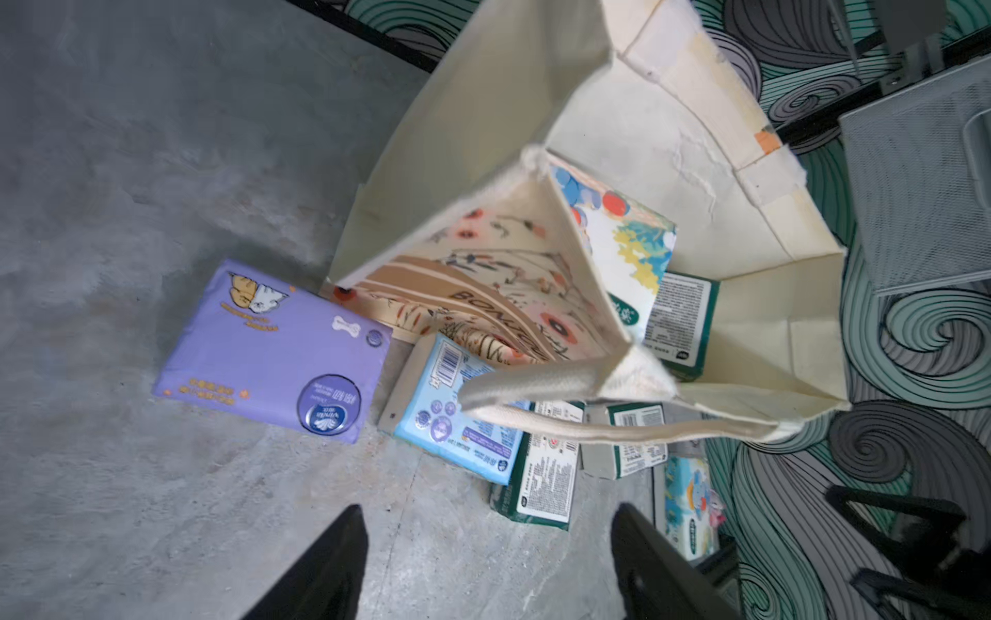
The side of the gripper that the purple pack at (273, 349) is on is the left.
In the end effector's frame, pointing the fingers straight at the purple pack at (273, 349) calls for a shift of 16 cm to the left and 5 cm down.
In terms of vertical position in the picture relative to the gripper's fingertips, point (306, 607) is further down.
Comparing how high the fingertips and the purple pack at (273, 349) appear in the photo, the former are lower.
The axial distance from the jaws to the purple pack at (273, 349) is 16 cm.
